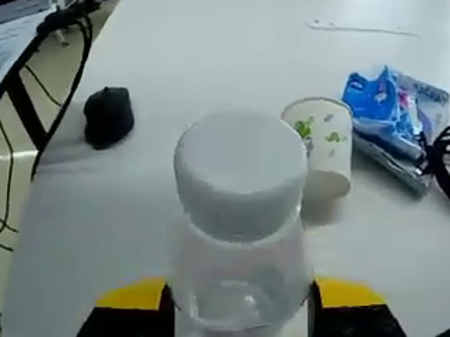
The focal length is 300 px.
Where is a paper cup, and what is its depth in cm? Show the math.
Position in the image: (322, 120)
Edge pixels: (316, 98), (316, 199)
Apparent size = 199 - 98 = 101 px
Real size ≈ 9.1 cm
Depth = focal length * real size / apparent size = 300 * 9.1 / 101 = 27.0 cm
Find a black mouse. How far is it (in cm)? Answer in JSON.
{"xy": [107, 110], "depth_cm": 32.0}
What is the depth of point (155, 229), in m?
0.25
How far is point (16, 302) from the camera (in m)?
0.18
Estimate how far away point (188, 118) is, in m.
0.35
